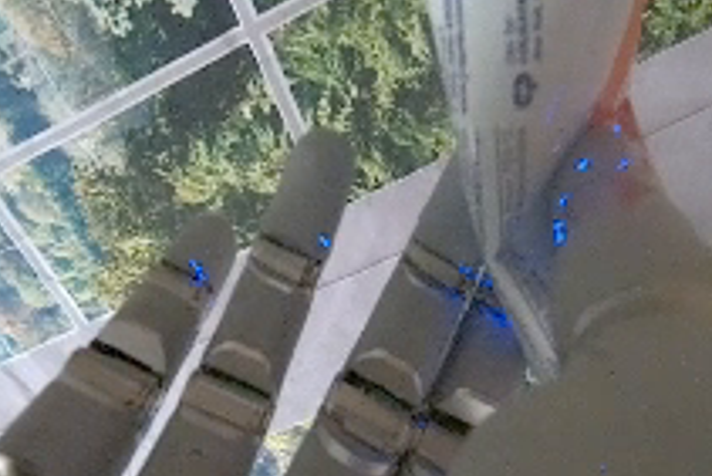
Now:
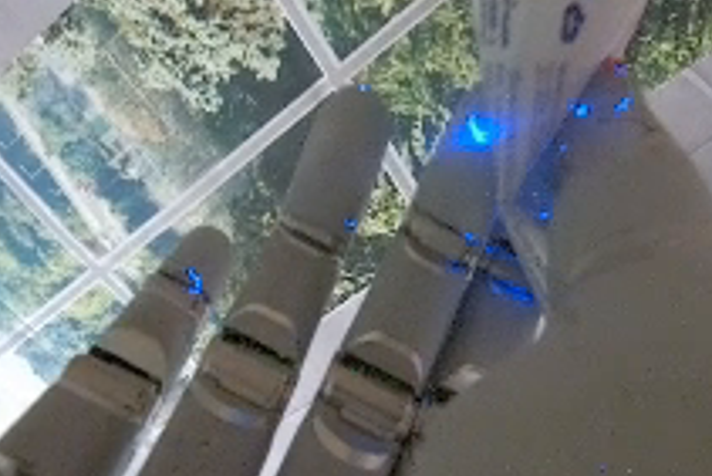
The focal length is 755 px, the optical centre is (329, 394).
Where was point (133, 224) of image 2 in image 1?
[18, 136]
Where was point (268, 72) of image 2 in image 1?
[183, 8]
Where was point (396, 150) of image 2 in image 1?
[308, 120]
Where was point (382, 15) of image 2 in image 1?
out of view
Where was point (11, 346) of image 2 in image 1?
out of view
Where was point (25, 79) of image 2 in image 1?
out of view
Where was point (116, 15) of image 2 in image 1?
out of view
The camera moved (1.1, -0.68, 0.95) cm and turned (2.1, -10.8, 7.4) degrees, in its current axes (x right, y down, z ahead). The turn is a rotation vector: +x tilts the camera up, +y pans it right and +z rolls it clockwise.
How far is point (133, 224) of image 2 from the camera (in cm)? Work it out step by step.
Match in image 1: (18, 136)
Lens distortion: small, but non-square pixels can throw off triangulation
Estimated depth ≈ 48.4 cm
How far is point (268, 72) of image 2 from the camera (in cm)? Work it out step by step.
Match in image 1: (183, 8)
Lens distortion: small, but non-square pixels can throw off triangulation
Estimated depth ≈ 43.2 cm
